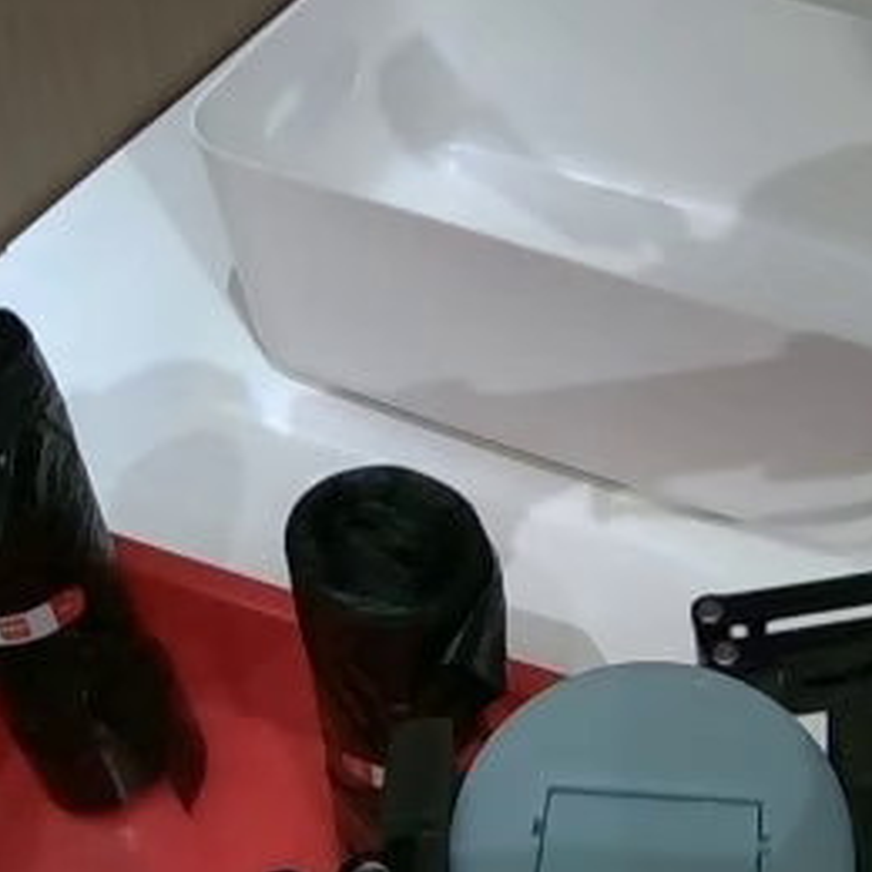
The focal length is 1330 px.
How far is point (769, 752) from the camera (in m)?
0.167
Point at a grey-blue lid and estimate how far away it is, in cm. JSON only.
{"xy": [655, 826], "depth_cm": 16.1}
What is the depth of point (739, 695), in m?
0.172
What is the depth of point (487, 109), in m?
0.642
